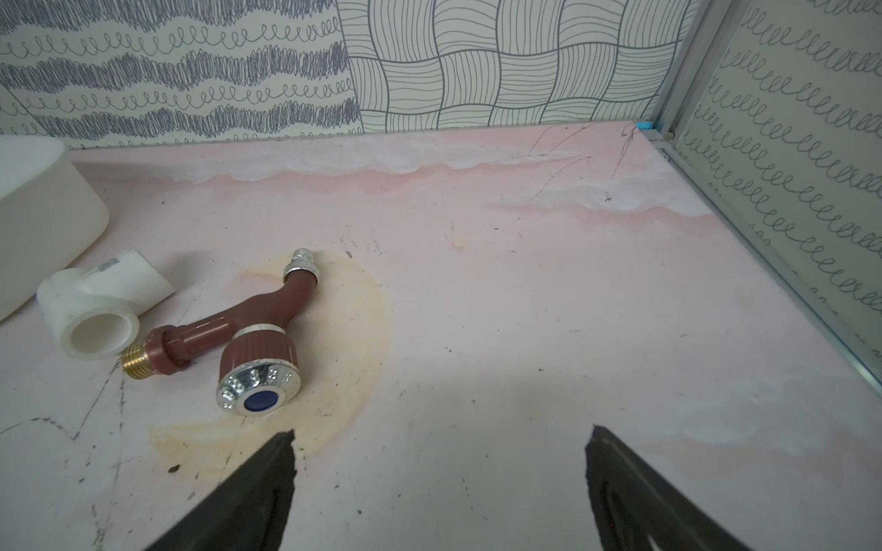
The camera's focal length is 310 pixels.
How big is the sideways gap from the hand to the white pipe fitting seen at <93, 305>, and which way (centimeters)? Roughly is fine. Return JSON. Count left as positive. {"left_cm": 20}
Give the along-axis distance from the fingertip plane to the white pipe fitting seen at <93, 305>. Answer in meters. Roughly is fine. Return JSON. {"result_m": 0.09}
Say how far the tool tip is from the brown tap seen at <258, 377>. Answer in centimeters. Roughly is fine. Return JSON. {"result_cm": 10}
